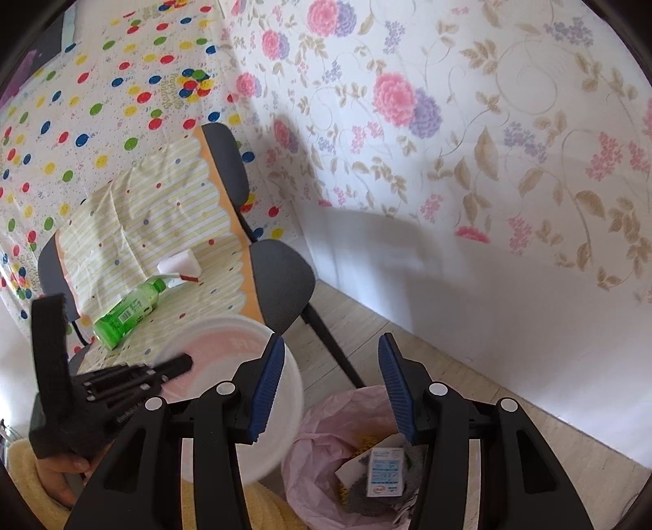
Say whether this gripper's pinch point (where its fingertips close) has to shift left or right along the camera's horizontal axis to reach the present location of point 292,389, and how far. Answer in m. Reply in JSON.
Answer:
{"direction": "left", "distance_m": 0.026}

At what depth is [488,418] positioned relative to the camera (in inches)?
2.47

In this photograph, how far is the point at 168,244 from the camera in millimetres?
549

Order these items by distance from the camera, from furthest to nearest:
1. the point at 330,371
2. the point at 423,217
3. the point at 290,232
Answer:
the point at 290,232 → the point at 330,371 → the point at 423,217

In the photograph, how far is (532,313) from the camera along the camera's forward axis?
36.9 centimetres

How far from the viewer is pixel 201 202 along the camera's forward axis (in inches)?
21.67

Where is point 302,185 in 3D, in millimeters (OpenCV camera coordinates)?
(-94, -329, 852)

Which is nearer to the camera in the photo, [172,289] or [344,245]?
[172,289]

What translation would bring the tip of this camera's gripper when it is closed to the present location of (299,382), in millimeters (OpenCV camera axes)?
(-21, 36, 35)

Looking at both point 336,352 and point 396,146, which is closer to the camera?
point 336,352

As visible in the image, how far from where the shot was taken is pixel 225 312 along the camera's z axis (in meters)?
0.370

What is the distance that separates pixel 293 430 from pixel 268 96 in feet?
2.984

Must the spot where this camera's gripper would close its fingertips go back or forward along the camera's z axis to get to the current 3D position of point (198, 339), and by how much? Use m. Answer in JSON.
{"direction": "forward", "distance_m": 0.080}

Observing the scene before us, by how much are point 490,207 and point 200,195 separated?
633 millimetres

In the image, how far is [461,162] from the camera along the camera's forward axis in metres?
0.354

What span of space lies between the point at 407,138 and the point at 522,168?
226mm

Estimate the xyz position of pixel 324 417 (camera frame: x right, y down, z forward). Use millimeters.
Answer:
(-7, 237, 381)

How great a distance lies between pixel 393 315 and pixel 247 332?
707 mm

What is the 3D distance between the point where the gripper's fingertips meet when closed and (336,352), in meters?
0.281

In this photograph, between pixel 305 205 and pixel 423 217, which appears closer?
pixel 423 217

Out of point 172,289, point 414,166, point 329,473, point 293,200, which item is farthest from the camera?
point 293,200

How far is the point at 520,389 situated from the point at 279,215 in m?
1.054

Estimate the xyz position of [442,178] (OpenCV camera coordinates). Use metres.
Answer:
(0.210, -0.183, 0.406)

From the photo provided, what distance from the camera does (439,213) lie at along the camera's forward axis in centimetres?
45.8

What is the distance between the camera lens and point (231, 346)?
8.78 inches

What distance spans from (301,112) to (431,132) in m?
0.419

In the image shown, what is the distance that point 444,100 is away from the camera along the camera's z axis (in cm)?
30.0
